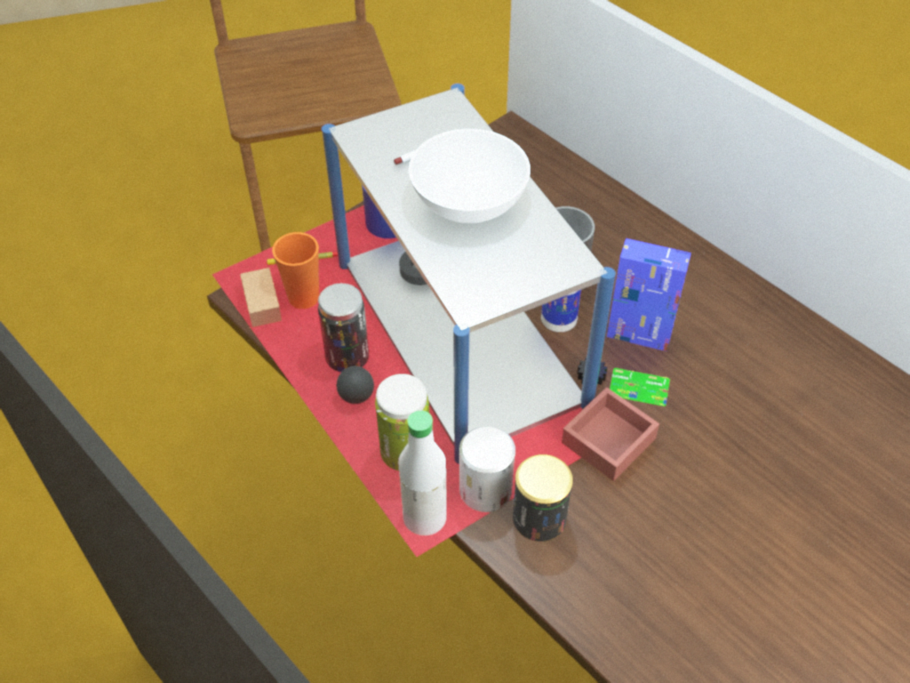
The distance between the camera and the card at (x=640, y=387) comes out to 1.6 meters.
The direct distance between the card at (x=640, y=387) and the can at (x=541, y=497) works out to 0.3 meters.
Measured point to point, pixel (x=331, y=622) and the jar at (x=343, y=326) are 1.0 meters apart.
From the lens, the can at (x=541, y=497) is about 1.4 meters away.
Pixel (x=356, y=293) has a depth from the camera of 1.5 meters.
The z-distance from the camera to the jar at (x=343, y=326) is 1.5 meters.
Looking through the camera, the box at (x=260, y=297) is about 1.7 meters away.
